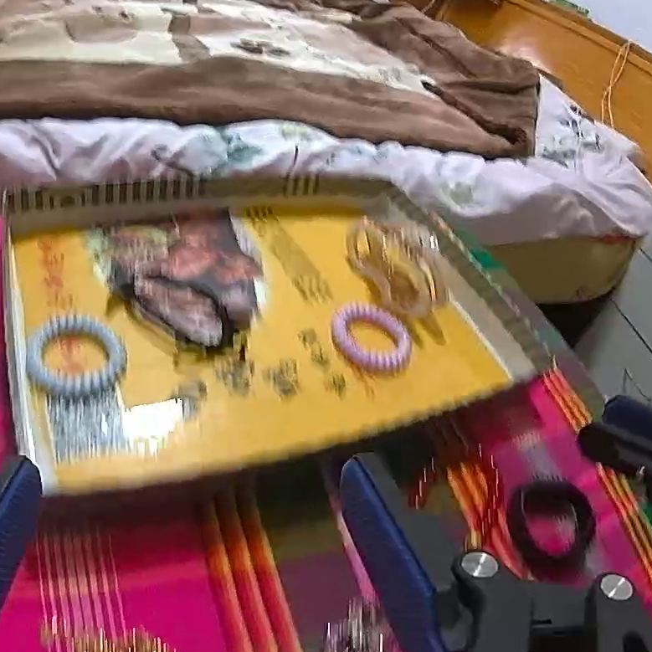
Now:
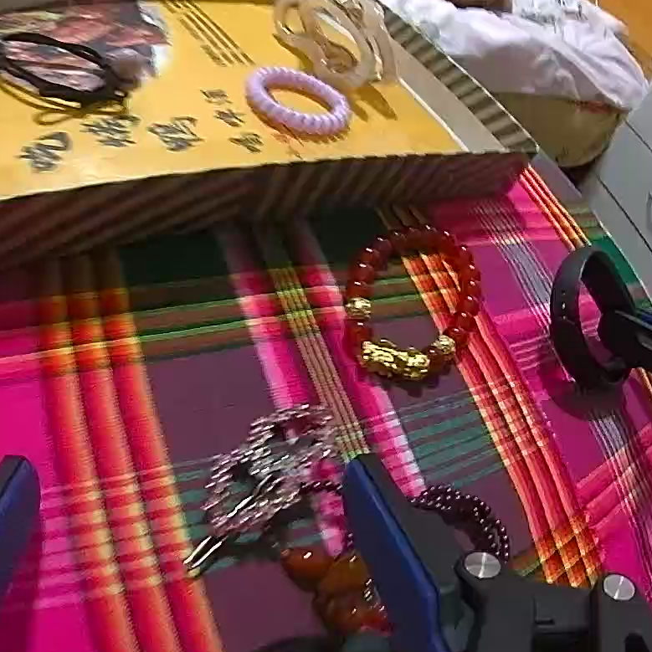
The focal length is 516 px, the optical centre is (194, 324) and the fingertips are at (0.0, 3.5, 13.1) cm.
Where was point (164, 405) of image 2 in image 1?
[293, 603]
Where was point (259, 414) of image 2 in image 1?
[352, 597]
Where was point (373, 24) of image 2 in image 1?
[429, 255]
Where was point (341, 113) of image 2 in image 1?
[404, 347]
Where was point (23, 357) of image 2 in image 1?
[195, 570]
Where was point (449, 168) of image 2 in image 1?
[485, 401]
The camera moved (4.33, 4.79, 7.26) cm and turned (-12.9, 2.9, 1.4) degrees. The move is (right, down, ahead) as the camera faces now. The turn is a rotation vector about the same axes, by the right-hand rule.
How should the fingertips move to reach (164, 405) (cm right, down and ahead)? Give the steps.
In image 1: (293, 603)
Lens distortion: too large to triangulate
Depth ≈ 14.8 cm
Right of the camera = (x − centre x) × depth ÷ focal length = (164 − 194) × 14.8 ÷ 516 = -0.9 cm
Down from the camera = (y − centre y) × depth ÷ focal length = (405 − 324) × 14.8 ÷ 516 = 2.3 cm
Offset = (right, down, depth) − fingertips = (-0.9, 2.3, 14.8) − (0.0, 3.5, 13.1) = (-0.9, -1.2, 1.7) cm
Would the fingertips close on that exact spot? no
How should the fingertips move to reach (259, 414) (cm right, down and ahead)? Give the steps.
In image 1: (352, 597)
Lens distortion: too large to triangulate
Depth ≈ 15.1 cm
Right of the camera = (x − centre x) × depth ÷ focal length = (259 − 194) × 15.1 ÷ 516 = 1.9 cm
Down from the camera = (y − centre y) × depth ÷ focal length = (414 − 324) × 15.1 ÷ 516 = 2.6 cm
Offset = (right, down, depth) − fingertips = (1.9, 2.6, 15.1) − (0.0, 3.5, 13.1) = (1.9, -0.9, 2.0) cm
Would the fingertips close on that exact spot? no
